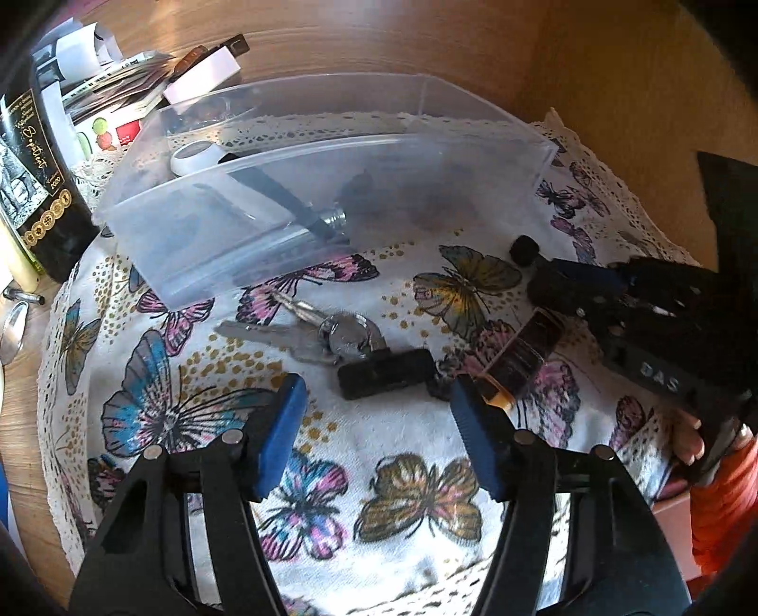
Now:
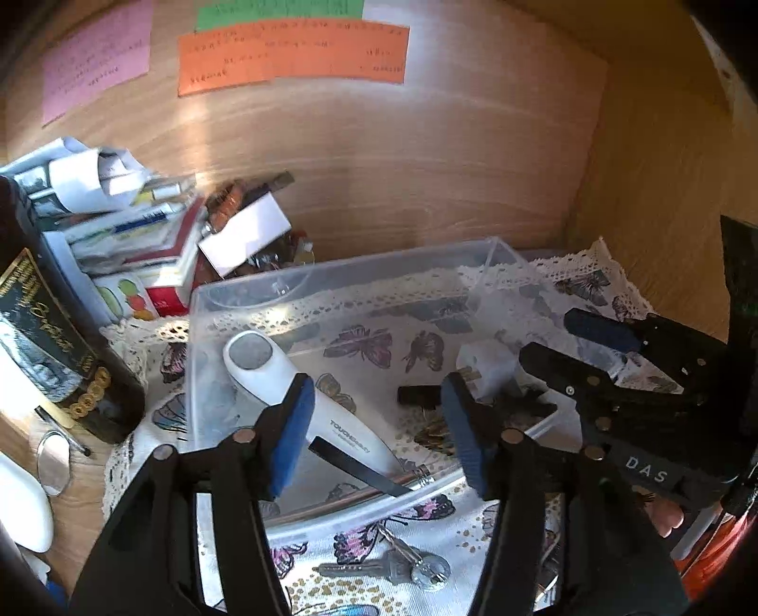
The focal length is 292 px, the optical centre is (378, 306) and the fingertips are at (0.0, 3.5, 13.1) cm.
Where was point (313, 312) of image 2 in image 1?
[257, 138]
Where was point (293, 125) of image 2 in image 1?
[253, 9]
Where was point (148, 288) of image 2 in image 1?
[117, 127]
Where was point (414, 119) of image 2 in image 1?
out of view
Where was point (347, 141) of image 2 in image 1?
[299, 18]
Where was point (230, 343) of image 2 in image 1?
[177, 151]
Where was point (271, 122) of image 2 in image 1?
[233, 8]
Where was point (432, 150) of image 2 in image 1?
[382, 21]
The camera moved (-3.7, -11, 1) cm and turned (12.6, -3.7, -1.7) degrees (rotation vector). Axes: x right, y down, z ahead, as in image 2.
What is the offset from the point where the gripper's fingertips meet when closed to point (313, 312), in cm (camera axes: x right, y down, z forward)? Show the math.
Same point in image 1: (257, 138)
Lens distortion: too large to triangulate
Depth ≈ 24.4 cm
Right of the camera ≈ -5.6 cm
Down from the camera ≈ 0.5 cm
From the fingertips = (right, down, depth) - fingertips = (-5.6, 0.5, 24.4) - (0.0, 3.5, 13.1) = (-5.6, -3.0, 11.3) cm
Between the fingers? no
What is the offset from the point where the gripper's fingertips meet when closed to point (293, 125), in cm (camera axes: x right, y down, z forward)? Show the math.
Same point in image 1: (253, 9)
Lens distortion: too large to triangulate
Depth ≈ 21.6 cm
Right of the camera ≈ -7.6 cm
Down from the camera ≈ -16.2 cm
From the fingertips = (right, down, depth) - fingertips = (-7.6, -16.2, 21.6) - (0.0, 3.5, 13.1) = (-7.6, -19.7, 8.5) cm
Between the fingers? no
